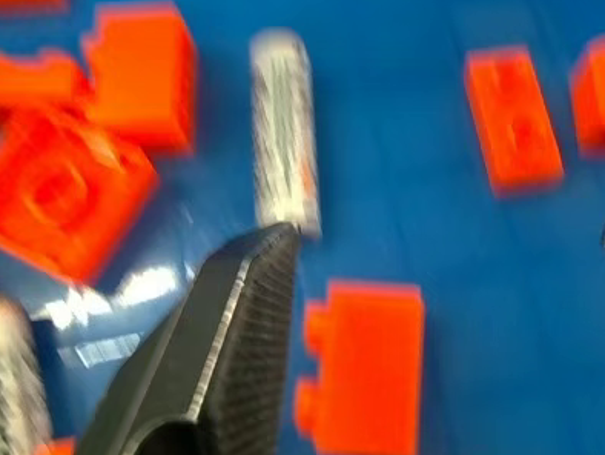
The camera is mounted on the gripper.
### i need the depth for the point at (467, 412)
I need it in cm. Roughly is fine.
13cm

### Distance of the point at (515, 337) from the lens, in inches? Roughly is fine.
5in

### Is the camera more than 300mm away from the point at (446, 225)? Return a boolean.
false

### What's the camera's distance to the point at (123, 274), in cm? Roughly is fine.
15cm

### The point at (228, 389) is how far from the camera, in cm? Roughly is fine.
7cm

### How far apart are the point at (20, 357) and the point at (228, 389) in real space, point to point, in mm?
91mm

